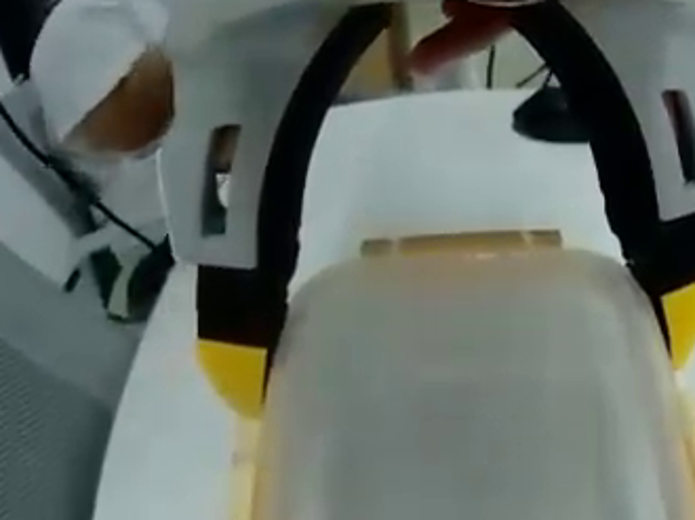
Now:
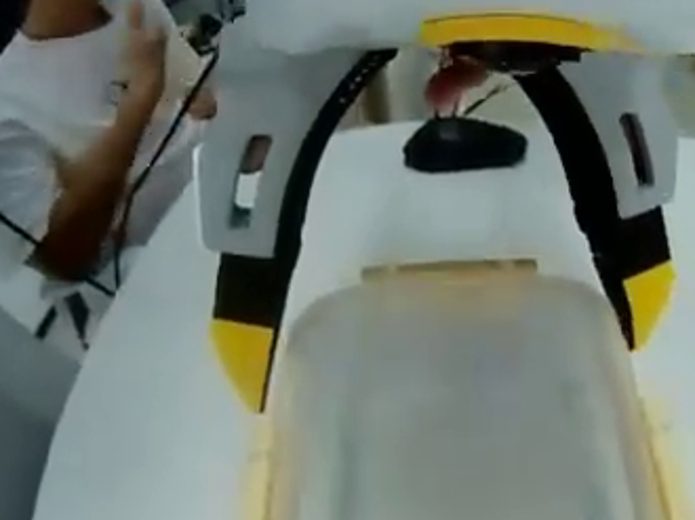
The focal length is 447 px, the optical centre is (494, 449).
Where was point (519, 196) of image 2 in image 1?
hidden
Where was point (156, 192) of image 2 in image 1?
hidden
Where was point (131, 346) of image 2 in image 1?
hidden
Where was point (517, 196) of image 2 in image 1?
hidden
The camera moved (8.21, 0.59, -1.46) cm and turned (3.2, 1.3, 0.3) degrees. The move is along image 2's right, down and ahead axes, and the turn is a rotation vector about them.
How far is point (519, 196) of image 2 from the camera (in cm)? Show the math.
In image 1: hidden, so can't triangulate
Depth by eye ≈ 29.6 cm
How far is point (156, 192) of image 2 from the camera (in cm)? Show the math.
In image 1: hidden, so can't triangulate
Depth by eye ≈ 43.9 cm
